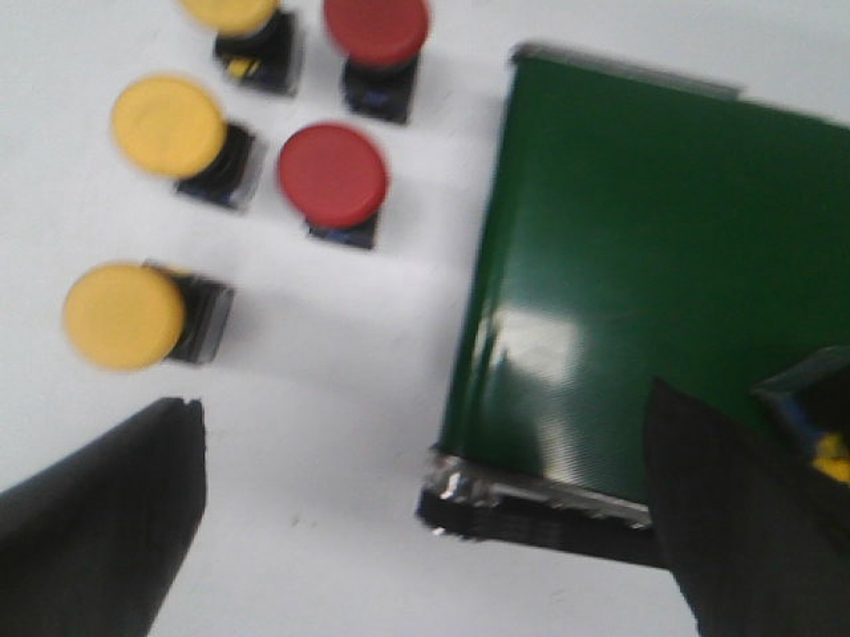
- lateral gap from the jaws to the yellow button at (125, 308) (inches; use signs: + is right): -3.8
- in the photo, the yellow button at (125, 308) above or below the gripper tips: above
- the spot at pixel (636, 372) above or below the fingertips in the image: above
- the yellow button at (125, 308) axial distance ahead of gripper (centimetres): 10.5
